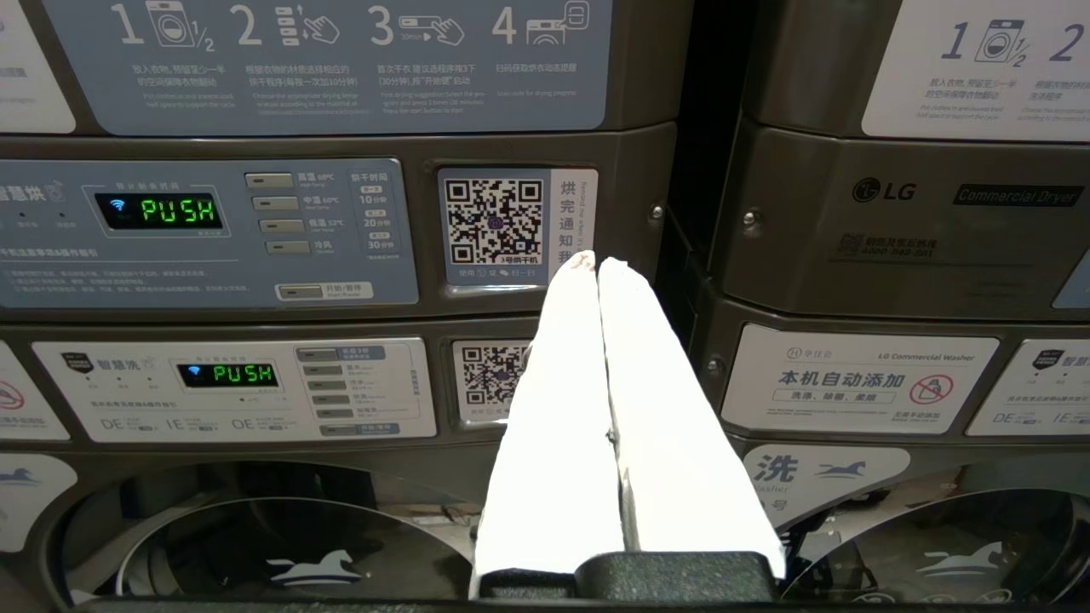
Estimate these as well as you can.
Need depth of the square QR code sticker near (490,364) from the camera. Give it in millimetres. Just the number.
430
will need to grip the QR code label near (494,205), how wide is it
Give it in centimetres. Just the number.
6.1
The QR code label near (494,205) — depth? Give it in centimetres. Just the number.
35.2
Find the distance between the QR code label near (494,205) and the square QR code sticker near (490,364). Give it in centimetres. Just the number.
13.3
